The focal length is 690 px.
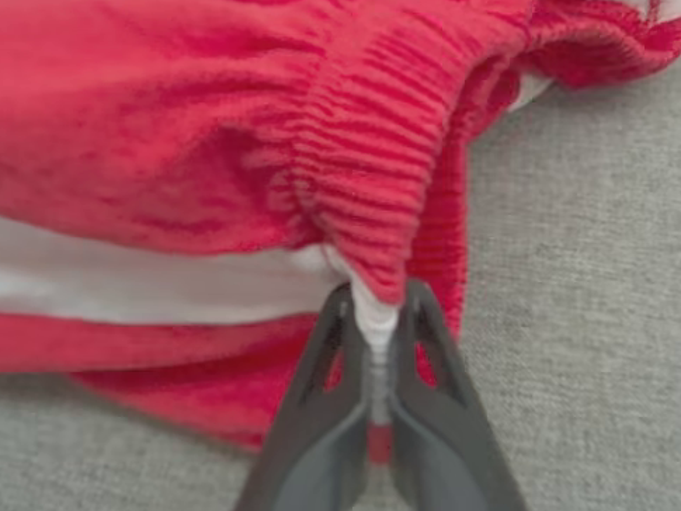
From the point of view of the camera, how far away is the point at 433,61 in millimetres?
117

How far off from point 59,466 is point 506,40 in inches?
4.73

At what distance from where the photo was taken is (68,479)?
13.9 cm

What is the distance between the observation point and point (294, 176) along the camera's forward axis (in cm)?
11.5

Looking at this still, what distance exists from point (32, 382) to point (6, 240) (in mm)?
32

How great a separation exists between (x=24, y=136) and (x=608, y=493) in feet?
0.40

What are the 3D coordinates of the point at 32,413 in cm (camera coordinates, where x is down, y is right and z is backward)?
(3.3, -6.5, -14.7)

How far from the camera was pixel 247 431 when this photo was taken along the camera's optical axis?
0.14 m

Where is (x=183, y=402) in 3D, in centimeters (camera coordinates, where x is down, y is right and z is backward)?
(3.0, -3.2, -14.1)

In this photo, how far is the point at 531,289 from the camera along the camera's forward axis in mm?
154

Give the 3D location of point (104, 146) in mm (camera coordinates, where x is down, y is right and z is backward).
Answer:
(-18, -40, -118)

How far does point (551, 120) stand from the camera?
7.35 inches

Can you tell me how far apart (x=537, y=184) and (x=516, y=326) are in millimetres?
42

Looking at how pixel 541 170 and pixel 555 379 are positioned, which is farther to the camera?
pixel 541 170

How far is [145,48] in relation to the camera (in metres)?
0.12

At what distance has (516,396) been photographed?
0.14m

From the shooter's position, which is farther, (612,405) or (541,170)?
(541,170)

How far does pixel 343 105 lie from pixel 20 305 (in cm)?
8.1

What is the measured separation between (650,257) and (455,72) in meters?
0.07

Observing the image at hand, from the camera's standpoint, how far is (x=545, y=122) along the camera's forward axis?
18.6 cm
